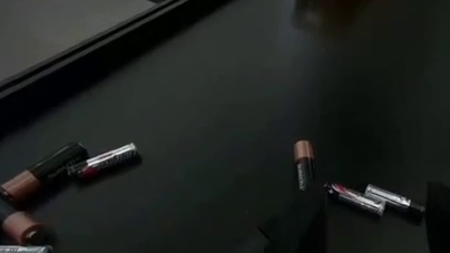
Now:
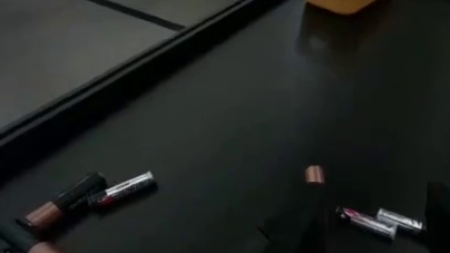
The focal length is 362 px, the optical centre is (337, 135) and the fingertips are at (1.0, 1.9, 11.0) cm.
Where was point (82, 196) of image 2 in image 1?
[62, 166]
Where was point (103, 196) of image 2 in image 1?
[83, 167]
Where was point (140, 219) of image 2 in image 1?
[123, 191]
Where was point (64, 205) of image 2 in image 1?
[41, 175]
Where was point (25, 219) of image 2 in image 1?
[0, 187]
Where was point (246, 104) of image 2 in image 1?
[236, 77]
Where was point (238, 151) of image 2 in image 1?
[227, 124]
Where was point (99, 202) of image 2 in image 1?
[80, 172]
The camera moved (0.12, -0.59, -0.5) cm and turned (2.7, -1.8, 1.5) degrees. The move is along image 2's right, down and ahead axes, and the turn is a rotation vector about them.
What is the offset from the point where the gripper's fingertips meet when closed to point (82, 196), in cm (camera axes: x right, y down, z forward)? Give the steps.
In image 1: (62, 166)
Lens distortion: small
Corrected for the turn = (62, 166) rotated by (-2.7, 1.8, -1.5) degrees = (79, 189)
Parallax in y = 189 - 196 = -7 px, too small to triangulate
Depth: about 25.0 cm
Right of the camera: about -17.8 cm
Down from the camera: about 4.3 cm
From the fingertips = (right, down, depth) - fingertips = (-17.8, 4.3, 25.0) - (1.0, 1.9, 11.0) = (-18.8, 2.4, 14.0) cm
If I closed now, would that point be between the fingertips? no
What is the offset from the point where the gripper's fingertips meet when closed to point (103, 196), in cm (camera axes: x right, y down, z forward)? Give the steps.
In image 1: (83, 167)
Lens distortion: small
Corrected for the turn = (83, 167) rotated by (-2.7, 1.8, -1.5) degrees = (99, 190)
Parallax in y = 190 - 196 = -6 px, too small to triangulate
Depth: about 25.1 cm
Right of the camera: about -16.5 cm
Down from the camera: about 4.3 cm
From the fingertips = (right, down, depth) - fingertips = (-16.5, 4.3, 25.1) - (1.0, 1.9, 11.0) = (-17.5, 2.4, 14.1) cm
If I closed now, would that point be between the fingertips? no
